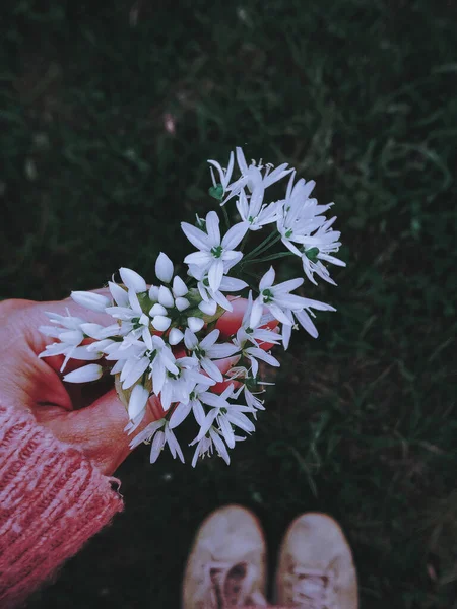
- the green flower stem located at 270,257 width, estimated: 0.1 cm
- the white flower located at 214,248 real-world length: 2.2 cm
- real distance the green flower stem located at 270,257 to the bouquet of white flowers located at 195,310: 2.6 cm
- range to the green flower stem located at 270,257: 25.2 cm
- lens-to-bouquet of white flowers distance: 24.7 cm
